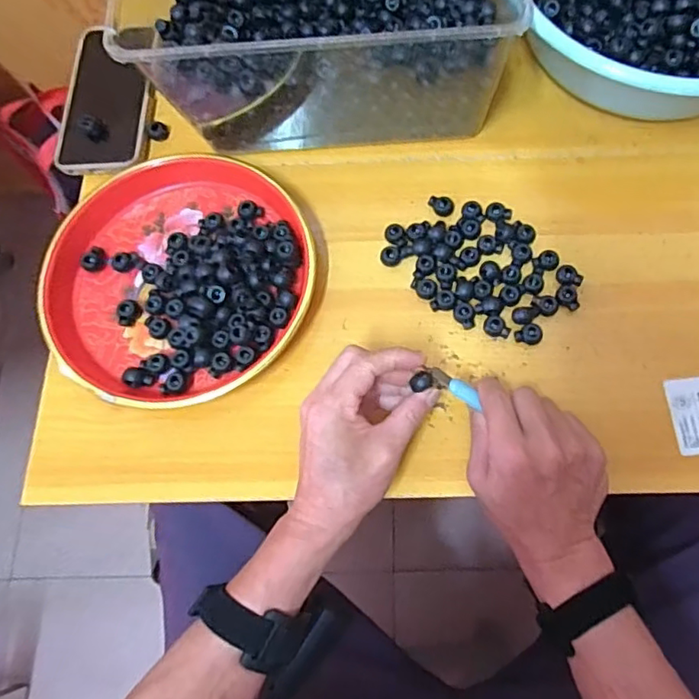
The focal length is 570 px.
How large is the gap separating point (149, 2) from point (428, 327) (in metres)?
0.43

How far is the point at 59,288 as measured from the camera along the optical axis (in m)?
0.50

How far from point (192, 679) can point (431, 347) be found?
0.27m

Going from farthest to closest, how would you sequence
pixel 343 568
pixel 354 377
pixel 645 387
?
pixel 343 568 → pixel 645 387 → pixel 354 377

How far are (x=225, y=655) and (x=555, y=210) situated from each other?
1.344 feet

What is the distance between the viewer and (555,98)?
0.50m

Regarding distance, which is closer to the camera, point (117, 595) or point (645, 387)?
point (645, 387)

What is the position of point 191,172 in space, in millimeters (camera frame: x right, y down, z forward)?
(-137, -159, 523)

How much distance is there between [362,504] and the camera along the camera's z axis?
38.9 cm

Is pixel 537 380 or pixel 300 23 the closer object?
pixel 537 380

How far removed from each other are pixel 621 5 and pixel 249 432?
451 mm

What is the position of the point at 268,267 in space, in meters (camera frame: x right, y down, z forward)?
(-0.065, -0.069, 0.482)

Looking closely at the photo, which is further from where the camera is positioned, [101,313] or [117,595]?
[117,595]

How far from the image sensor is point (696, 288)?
0.44m

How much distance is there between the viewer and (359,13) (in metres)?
0.52

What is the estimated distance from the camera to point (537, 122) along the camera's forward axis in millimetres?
497

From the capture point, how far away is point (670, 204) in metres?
0.46

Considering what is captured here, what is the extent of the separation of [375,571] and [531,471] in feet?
1.83

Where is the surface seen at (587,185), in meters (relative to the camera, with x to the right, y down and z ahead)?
(0.210, -0.145, 0.476)

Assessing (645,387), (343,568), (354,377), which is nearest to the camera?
(354,377)

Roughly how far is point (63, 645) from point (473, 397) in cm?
78.8

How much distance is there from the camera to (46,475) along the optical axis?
47.3 cm

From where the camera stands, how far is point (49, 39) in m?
0.74
